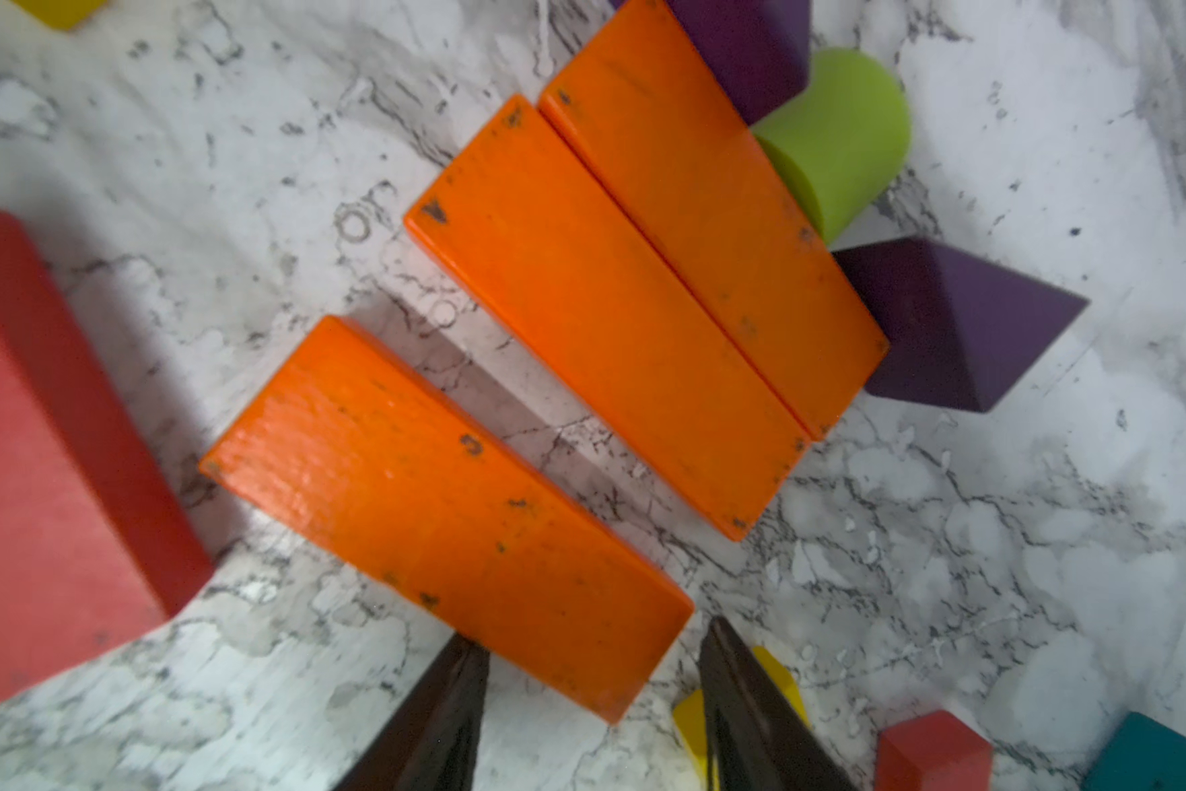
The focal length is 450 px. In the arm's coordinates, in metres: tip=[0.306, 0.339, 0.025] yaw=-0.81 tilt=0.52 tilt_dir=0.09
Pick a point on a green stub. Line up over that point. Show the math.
Green stub: pixel (841, 133)
Going straight down, the gripper lands at: (601, 651)
Error right in the image ≈ 0.047 m
Error up in the image ≈ 0.100 m
Image right, in the arm's axes = (cos(yaw), sin(yaw)) = (cos(-0.81), sin(-0.81)) = (0.689, -0.724)
Image up, in the arm's axes = (-sin(yaw), cos(yaw)) = (0.724, 0.689)
Move = error right × image right + error up × image up = 0.047 × (0.689, -0.724) + 0.100 × (0.724, 0.689) = (0.105, 0.035) m
Goal = tip + move = (0.306, 0.339) + (0.105, 0.035) = (0.411, 0.374) m
Distance to move = √(0.105² + 0.035²) = 0.111 m
Already lined up (within 0.02 m)? 0.111 ≥ 0.02, so no
